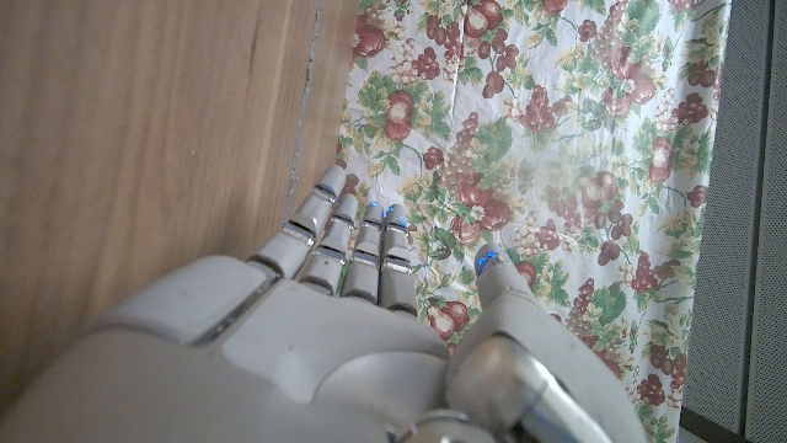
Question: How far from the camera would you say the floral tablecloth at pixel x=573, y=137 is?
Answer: 594 millimetres, roughly.

